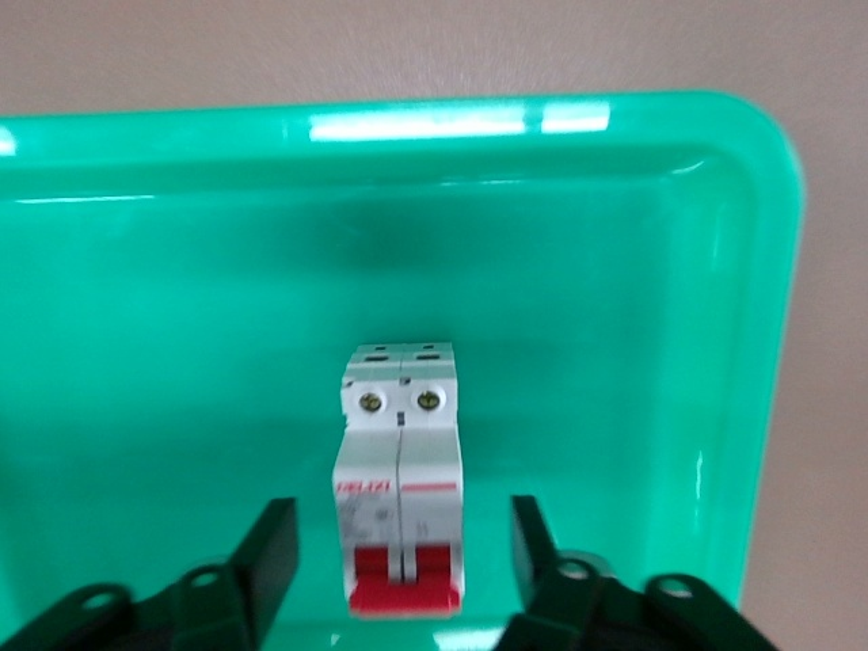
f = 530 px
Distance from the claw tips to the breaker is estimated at 2.5 cm.
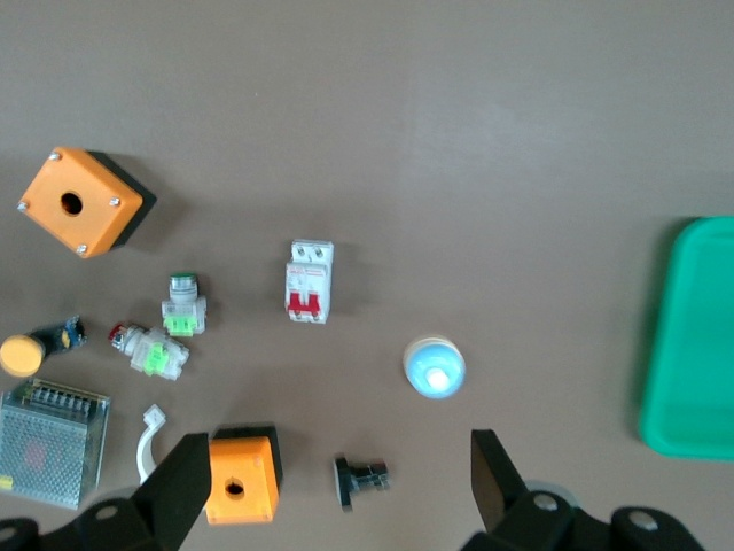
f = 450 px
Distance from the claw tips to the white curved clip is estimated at 44.4 cm.
